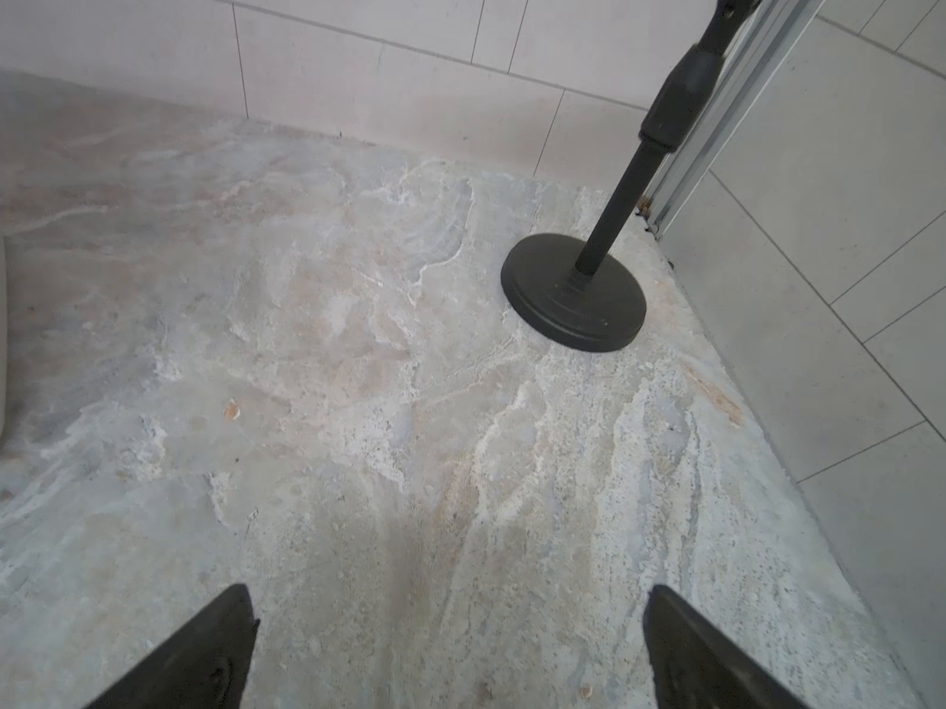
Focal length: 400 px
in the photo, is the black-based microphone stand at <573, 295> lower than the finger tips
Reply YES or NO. NO
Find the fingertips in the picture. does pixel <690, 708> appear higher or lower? lower
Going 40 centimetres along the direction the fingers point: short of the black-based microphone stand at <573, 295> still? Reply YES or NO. NO
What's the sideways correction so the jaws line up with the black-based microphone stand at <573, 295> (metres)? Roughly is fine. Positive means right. +0.09
